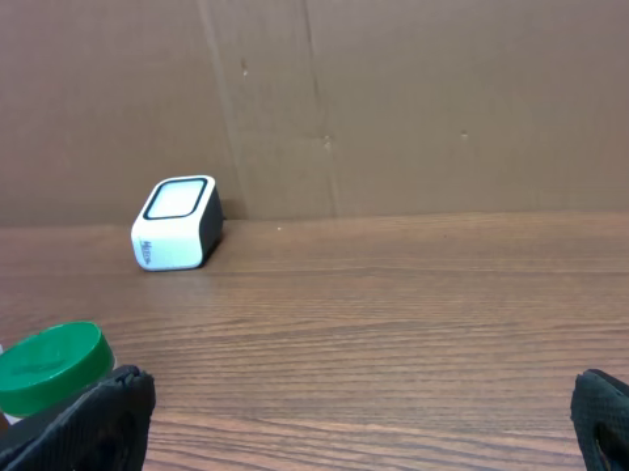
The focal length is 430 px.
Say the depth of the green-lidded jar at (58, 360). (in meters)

About 0.274 meters.

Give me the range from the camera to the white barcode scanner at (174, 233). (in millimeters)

Somewhere near 532 millimeters.

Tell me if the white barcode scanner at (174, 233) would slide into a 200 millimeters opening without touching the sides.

Yes.

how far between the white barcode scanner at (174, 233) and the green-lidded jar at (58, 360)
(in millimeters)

The distance is about 274 millimeters.

